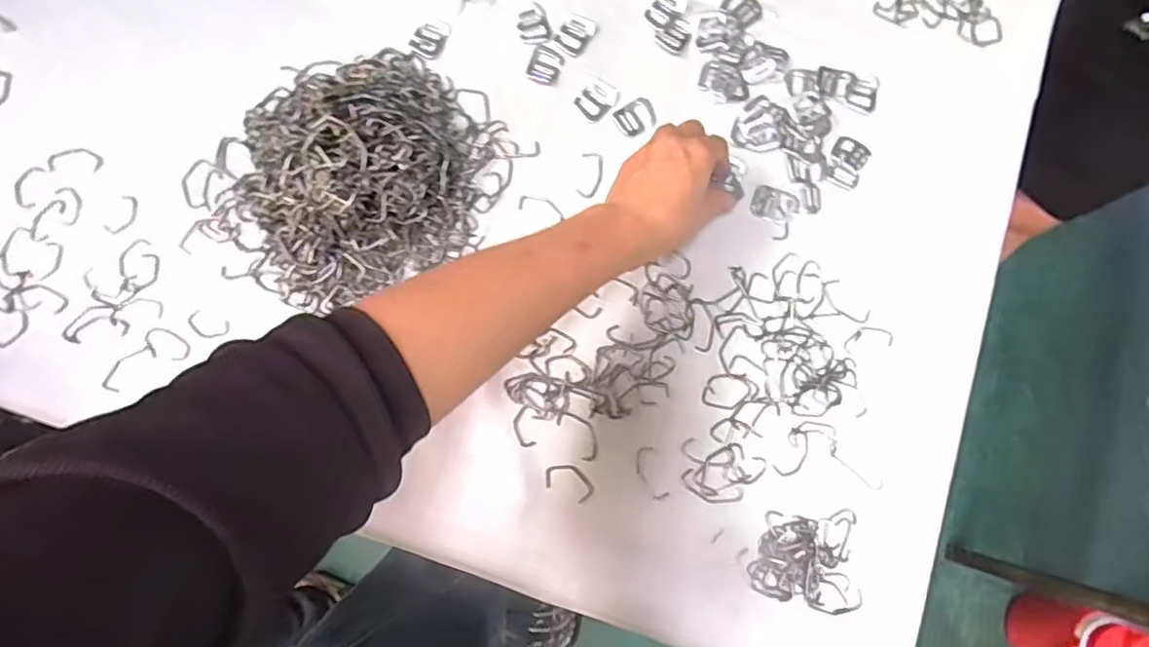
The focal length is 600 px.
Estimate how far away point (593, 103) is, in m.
0.483
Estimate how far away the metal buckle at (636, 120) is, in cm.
48.3
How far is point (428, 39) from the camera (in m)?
0.488
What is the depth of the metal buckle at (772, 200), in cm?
47.6
